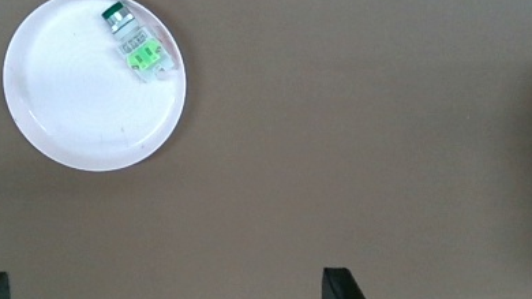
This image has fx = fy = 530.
Operator: Is the white plate at column 79, row 103 to your left, gripper-wise?
Robot: Yes
Operator: how much further does the gripper need to advance to be level with the white plate at column 79, row 103
[centimeters] Number only.
Robot: 39
